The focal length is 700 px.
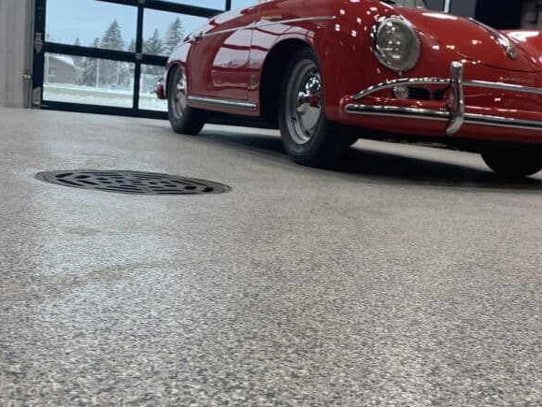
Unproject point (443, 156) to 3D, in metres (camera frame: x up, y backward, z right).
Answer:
(0.36, -5.32, 1.34)

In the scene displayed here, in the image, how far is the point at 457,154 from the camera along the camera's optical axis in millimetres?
5888

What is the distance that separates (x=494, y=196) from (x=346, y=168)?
2.86 ft

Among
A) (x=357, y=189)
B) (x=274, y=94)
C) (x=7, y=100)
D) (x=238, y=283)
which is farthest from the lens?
(x=7, y=100)

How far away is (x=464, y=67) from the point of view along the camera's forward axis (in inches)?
120

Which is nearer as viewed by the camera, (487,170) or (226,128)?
(487,170)

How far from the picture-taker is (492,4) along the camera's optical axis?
8.24m

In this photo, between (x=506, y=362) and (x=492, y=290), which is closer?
(x=506, y=362)

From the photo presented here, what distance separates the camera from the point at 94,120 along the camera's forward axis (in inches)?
288

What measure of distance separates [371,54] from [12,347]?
2.41m

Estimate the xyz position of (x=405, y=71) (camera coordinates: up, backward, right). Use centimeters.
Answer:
(57, -298, 58)

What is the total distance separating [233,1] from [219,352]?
32.2 ft

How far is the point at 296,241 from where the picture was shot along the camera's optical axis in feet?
5.15

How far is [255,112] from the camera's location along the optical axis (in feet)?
12.6

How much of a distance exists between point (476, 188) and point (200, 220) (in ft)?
5.57

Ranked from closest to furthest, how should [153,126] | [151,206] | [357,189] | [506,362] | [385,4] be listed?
[506,362]
[151,206]
[357,189]
[385,4]
[153,126]

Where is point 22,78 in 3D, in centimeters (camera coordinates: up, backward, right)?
(162, -948, -319)

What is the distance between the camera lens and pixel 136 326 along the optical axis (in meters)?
0.92

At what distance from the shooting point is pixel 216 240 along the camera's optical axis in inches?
59.6

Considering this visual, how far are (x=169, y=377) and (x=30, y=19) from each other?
373 inches

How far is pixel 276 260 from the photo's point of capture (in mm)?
1366

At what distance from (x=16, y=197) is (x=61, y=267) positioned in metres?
0.73

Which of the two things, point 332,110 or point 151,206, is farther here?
point 332,110
